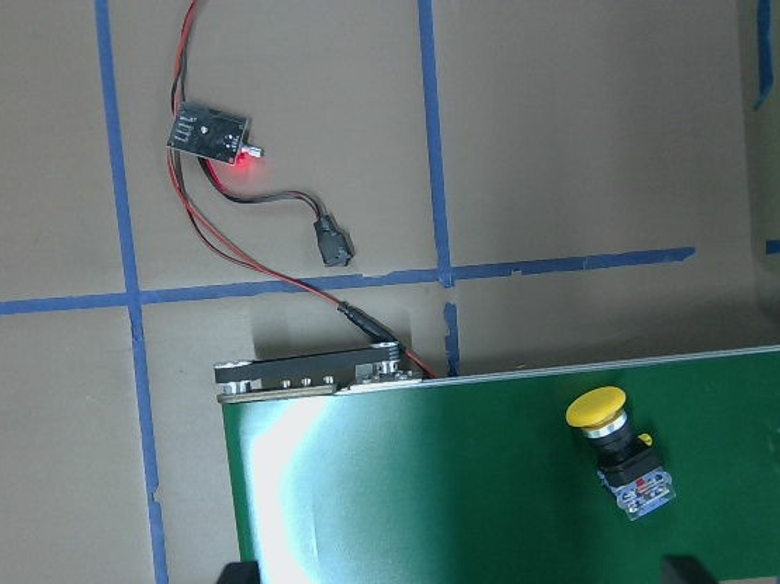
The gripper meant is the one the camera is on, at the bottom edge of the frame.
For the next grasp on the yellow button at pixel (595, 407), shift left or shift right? right
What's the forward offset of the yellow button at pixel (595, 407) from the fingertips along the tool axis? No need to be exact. roughly 25cm
